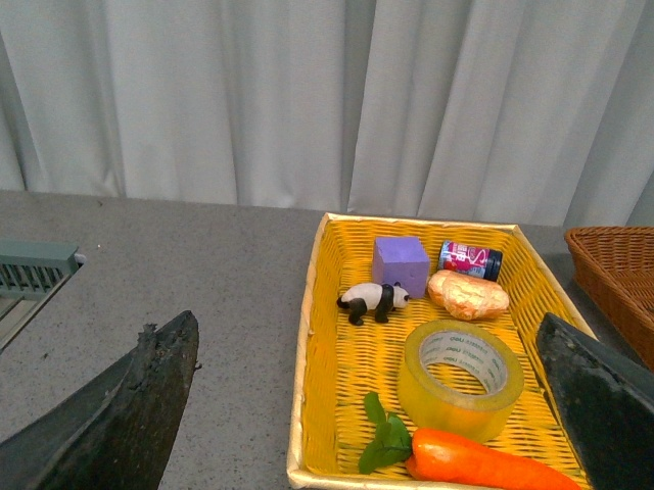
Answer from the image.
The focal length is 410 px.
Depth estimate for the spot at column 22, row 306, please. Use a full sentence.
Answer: From where the picture was taken, the spot at column 22, row 306 is about 57.7 cm away.
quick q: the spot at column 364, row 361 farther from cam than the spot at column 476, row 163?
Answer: No.
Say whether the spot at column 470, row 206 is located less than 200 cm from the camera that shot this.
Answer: Yes.
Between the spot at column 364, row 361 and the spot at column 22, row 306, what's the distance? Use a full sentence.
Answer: Taking depth into account, the spot at column 364, row 361 and the spot at column 22, row 306 are 49.5 cm apart.
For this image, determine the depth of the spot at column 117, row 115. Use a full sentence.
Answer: The distance from the camera to the spot at column 117, row 115 is 66.1 cm.
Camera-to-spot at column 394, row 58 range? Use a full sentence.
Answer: The scene depth at the spot at column 394, row 58 is 57.9 cm.
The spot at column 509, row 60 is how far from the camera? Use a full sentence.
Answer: From the lens, the spot at column 509, row 60 is about 58.1 cm away.
